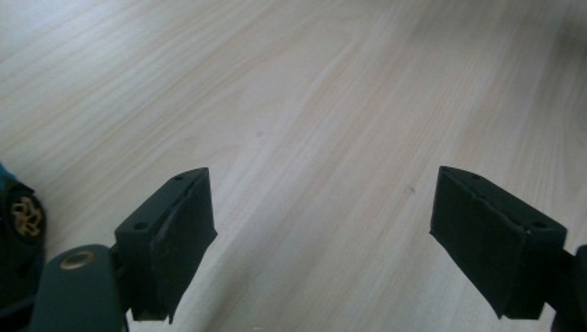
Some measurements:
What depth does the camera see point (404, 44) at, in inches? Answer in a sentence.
Looking through the camera, point (404, 44) is about 8.2 in away.
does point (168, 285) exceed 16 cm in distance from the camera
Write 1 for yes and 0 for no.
0
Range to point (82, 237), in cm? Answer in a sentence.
Seen from the camera, point (82, 237) lies at a depth of 13.0 cm.
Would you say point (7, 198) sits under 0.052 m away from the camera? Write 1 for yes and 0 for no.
0
